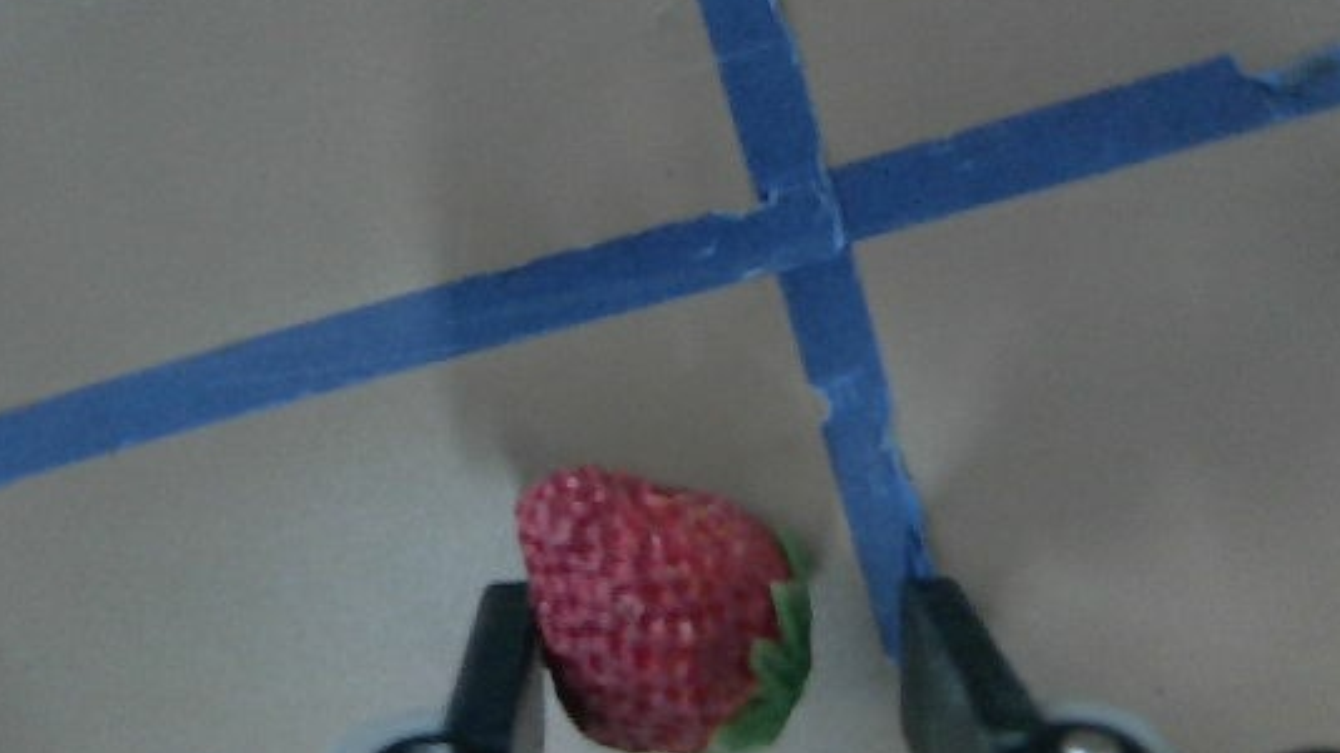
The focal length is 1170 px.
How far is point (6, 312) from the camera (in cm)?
16.1
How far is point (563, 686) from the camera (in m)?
0.14
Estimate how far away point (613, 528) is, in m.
0.14
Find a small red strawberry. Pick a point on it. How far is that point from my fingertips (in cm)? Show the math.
Where the fingertips would meet: pixel (719, 647), depth ≈ 16.0 cm
Small red strawberry: pixel (668, 598), depth ≈ 13.4 cm
Ahead = object depth − fingertip depth = 13.4 − 16.0 = -2.6 cm
Right of the fingertips ≈ -0.8 cm
Down from the fingertips ≈ -1.5 cm
Distance = √(ahead² + right² + down²) = √((-2.6)² + (-0.8)² + (-1.5)²) = 3.1 cm
